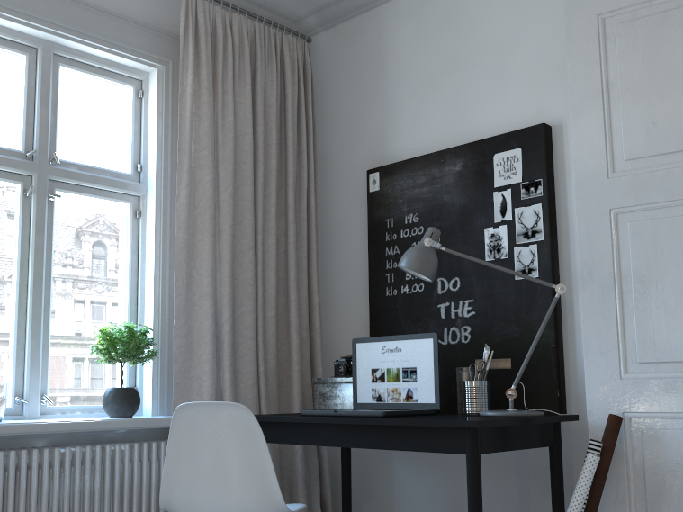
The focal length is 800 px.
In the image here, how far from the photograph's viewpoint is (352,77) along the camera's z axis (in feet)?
13.4

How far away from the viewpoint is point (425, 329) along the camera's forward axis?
3.52 meters

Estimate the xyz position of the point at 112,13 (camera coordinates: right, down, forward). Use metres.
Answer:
(-1.02, -1.08, 3.53)

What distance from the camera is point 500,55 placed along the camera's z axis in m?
3.49

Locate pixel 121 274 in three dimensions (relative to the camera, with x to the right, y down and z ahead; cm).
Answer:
(-99, 9, 357)

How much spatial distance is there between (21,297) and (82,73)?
3.46 feet

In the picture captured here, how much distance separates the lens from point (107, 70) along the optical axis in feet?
11.9

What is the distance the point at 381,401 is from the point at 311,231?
106 cm

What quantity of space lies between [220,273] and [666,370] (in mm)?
1829

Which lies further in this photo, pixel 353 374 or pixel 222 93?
pixel 222 93

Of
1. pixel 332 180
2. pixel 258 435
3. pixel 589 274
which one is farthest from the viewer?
pixel 332 180

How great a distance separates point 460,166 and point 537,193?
408mm

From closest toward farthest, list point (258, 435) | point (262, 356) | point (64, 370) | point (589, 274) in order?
point (258, 435)
point (589, 274)
point (64, 370)
point (262, 356)

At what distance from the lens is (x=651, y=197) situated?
9.27 feet

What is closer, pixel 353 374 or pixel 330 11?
pixel 353 374

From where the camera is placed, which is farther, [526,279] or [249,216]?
[249,216]

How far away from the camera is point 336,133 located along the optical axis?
4128 millimetres

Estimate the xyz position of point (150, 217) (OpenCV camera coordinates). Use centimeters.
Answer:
(-87, -18, 361)

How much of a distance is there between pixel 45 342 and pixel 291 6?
2.11 metres

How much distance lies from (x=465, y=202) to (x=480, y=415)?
960 mm

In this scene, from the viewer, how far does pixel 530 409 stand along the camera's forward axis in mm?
2933

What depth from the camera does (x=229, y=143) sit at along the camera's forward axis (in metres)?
3.62

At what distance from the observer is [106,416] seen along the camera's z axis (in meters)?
3.36
